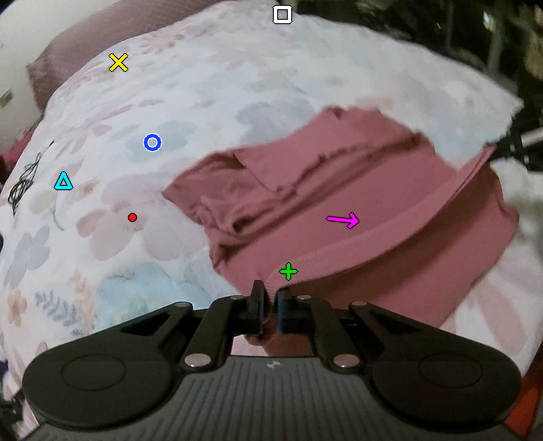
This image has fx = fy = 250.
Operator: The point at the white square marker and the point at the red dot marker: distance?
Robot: 57.1 inches
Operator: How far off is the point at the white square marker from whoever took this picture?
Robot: 42.5 inches
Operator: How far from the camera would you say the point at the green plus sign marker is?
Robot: 6.2 inches
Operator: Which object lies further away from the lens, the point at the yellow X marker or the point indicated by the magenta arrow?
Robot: the point at the yellow X marker
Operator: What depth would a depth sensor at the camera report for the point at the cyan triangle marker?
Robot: 17.7 inches
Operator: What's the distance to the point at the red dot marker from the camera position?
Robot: 12.6 inches
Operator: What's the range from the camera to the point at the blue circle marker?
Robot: 18.5 inches
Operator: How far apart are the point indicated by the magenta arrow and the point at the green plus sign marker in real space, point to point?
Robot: 5.9 inches
